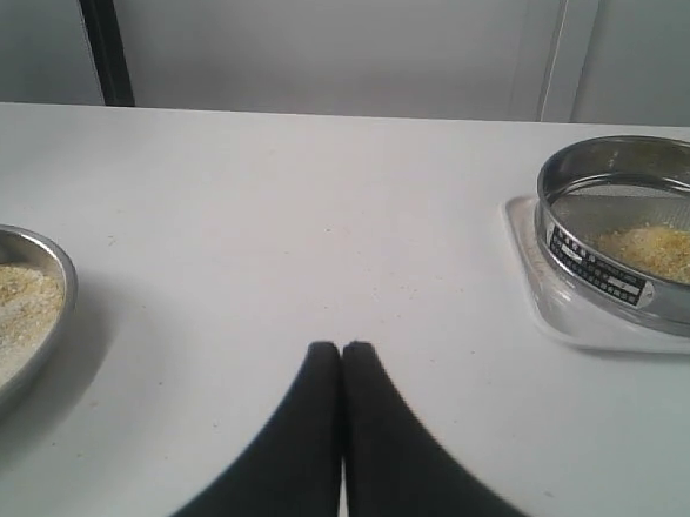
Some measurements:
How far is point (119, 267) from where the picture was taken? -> approximately 0.475 m
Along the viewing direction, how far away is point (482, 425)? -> approximately 0.354 m
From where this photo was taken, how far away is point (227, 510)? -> approximately 0.065 m
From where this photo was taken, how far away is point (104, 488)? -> approximately 0.319 m
